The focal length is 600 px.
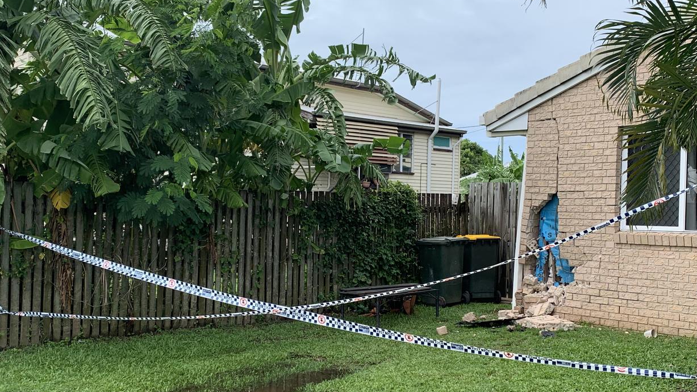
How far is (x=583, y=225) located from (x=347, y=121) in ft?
39.0

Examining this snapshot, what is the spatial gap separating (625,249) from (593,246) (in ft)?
1.52

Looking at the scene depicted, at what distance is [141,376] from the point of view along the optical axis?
6.11 m

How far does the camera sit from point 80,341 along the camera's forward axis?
757 centimetres

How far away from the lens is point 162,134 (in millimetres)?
7120

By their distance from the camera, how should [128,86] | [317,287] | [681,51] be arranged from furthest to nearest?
[317,287], [128,86], [681,51]

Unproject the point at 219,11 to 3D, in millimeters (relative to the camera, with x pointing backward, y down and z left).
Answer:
(-6816, -2100, 1468)

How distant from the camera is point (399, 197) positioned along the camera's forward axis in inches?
431

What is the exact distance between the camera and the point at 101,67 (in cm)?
652

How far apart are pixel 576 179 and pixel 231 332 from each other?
222 inches

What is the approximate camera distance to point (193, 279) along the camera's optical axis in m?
8.59

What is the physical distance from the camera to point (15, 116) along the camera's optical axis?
718 cm

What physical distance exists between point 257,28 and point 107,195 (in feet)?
9.38

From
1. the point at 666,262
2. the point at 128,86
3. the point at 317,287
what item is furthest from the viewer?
the point at 317,287

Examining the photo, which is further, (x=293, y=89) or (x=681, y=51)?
(x=293, y=89)

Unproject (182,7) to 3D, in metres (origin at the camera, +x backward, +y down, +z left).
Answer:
(-6.74, -2.12, 1.87)

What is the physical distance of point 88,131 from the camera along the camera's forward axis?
6.57 meters

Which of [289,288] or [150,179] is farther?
[289,288]

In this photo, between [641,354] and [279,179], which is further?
[279,179]

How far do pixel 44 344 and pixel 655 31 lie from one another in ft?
24.8

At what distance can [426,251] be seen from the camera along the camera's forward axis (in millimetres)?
10963

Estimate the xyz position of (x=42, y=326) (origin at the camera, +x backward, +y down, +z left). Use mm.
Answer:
(-7461, 1628, 3806)

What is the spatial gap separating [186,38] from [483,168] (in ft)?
71.4
